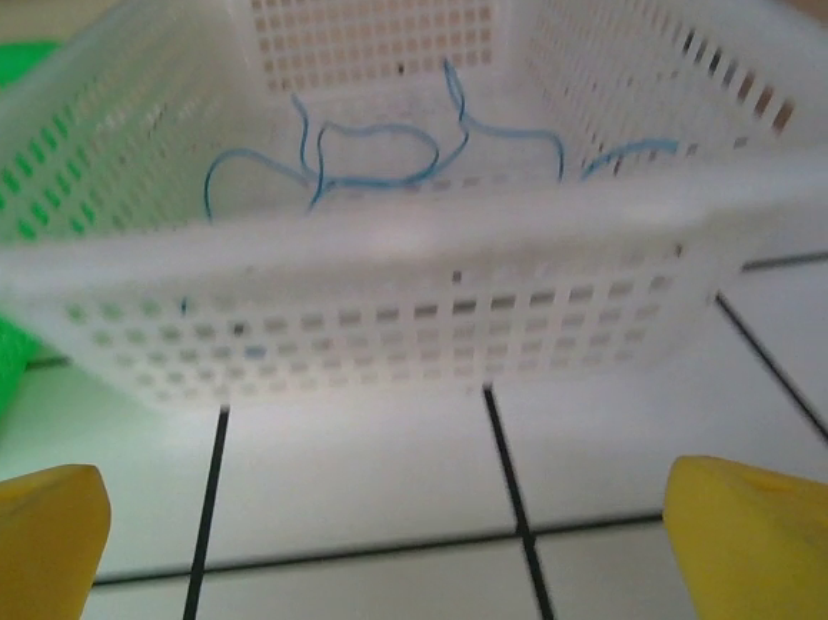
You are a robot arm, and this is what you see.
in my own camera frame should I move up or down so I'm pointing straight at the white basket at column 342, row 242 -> up
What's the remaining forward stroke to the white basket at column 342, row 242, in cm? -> 4
